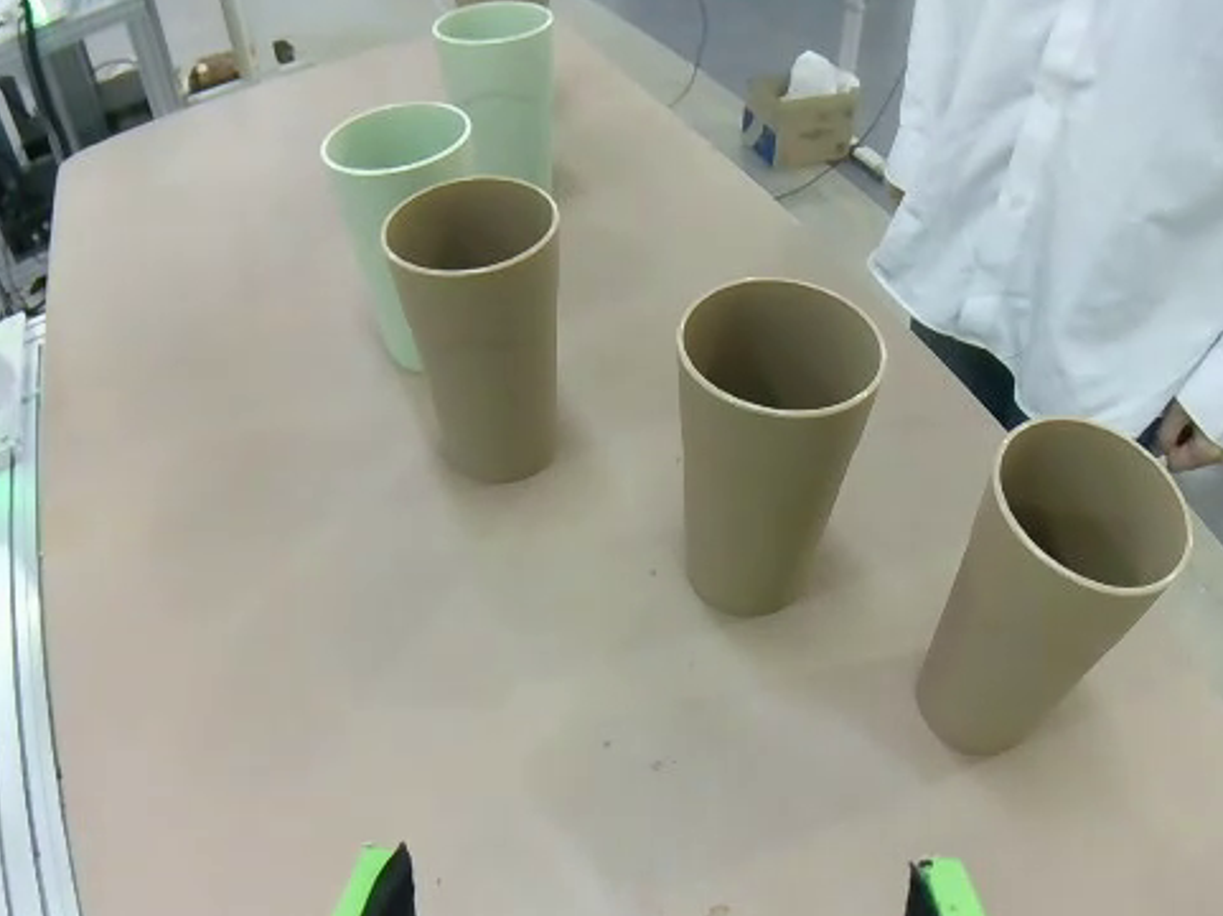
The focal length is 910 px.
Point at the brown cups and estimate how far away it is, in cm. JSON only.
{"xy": [779, 438], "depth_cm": 35.0}
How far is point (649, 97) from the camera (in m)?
0.814
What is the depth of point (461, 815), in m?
0.420
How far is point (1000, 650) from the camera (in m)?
0.351
